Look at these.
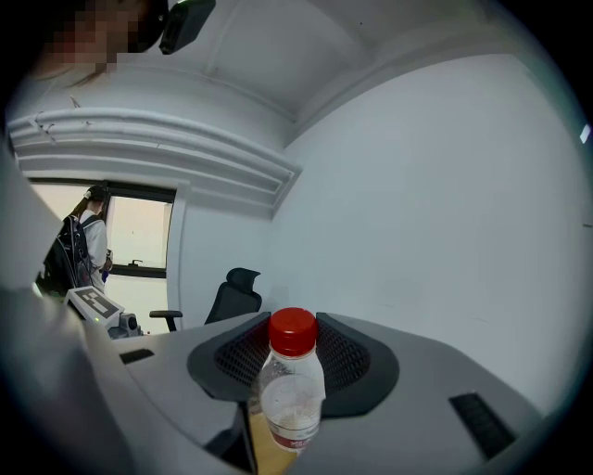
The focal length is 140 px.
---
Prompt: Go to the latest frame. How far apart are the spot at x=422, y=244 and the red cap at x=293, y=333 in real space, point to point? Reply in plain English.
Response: The straight-line distance between the spot at x=422, y=244 and the red cap at x=293, y=333 is 70.4 centimeters.

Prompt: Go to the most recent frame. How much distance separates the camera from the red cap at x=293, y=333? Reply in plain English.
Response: The red cap at x=293, y=333 is at a depth of 8.8 centimeters.

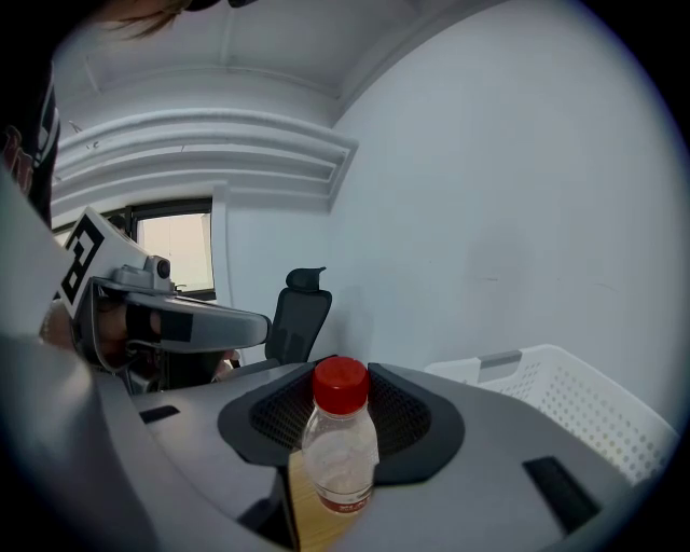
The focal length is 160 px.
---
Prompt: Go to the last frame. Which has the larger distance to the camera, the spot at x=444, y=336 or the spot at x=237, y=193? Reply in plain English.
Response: Checking the spot at x=444, y=336 against the spot at x=237, y=193, the farther from the camera turns out to be the spot at x=237, y=193.

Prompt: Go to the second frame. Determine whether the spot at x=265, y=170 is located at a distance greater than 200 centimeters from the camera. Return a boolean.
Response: false

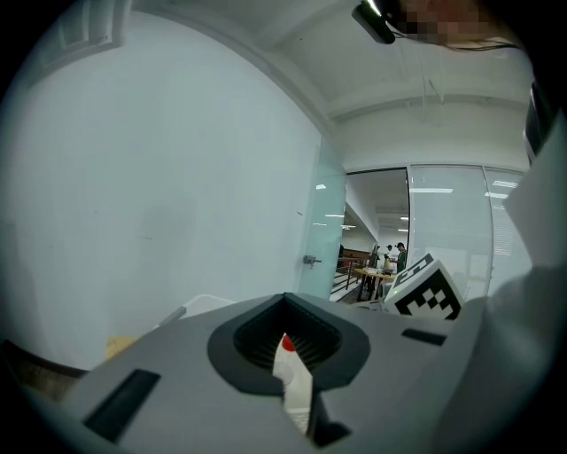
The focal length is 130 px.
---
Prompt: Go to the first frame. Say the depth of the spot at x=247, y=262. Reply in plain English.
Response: The camera is separated from the spot at x=247, y=262 by 145.5 centimeters.

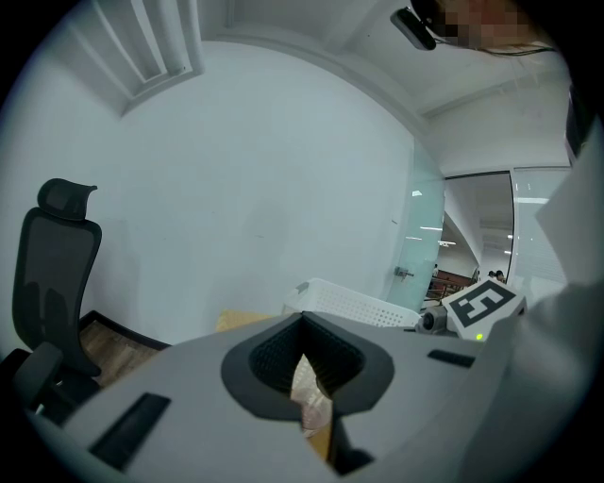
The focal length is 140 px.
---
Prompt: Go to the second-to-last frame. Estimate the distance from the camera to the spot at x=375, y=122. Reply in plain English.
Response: The spot at x=375, y=122 appears at a camera distance of 166.1 centimeters.

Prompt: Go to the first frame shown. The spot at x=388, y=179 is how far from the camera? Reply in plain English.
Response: The image puts the spot at x=388, y=179 at a depth of 63.5 centimeters.

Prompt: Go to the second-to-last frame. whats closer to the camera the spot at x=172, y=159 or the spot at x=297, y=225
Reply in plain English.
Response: Comparing the spot at x=172, y=159 with the spot at x=297, y=225, the nearer to the camera is the spot at x=172, y=159.

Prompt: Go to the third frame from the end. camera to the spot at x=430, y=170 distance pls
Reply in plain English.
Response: Looking through the camera, the spot at x=430, y=170 is about 65.0 centimeters away.

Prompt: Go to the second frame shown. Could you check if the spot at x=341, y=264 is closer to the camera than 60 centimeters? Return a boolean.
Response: false

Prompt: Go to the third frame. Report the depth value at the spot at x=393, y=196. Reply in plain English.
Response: The spot at x=393, y=196 is at a depth of 307.0 centimeters.

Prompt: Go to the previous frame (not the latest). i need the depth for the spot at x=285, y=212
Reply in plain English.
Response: The depth of the spot at x=285, y=212 is 110.7 centimeters.

